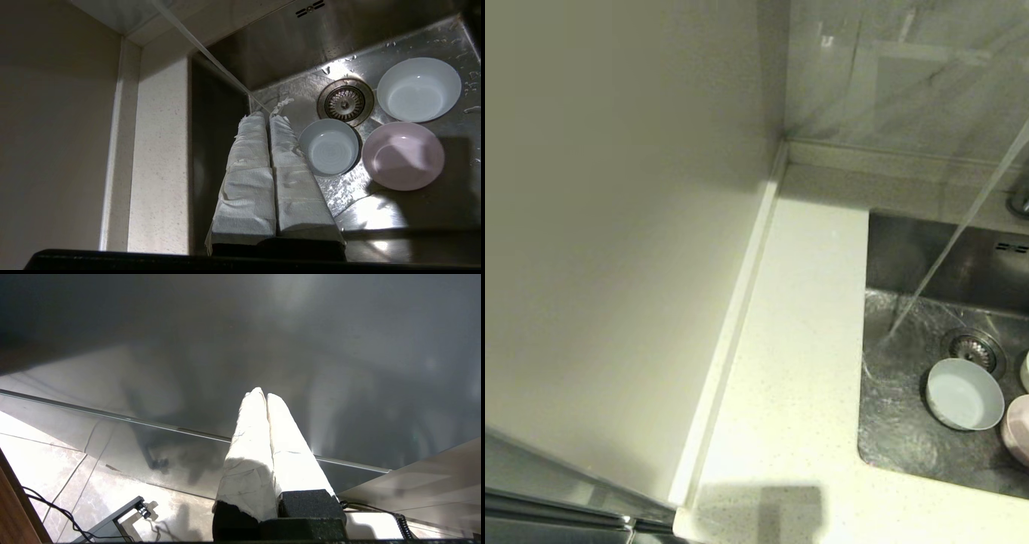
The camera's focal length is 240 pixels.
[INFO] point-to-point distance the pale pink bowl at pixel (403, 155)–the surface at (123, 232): 54.0 cm
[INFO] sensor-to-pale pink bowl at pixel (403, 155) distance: 42.8 cm
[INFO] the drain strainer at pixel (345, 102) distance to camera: 51.9 cm
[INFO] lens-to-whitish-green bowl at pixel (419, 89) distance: 44.6 cm
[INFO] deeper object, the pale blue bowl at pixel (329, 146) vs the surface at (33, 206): the pale blue bowl at pixel (329, 146)
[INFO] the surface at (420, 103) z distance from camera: 44.1 cm
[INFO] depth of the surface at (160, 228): 42.5 cm
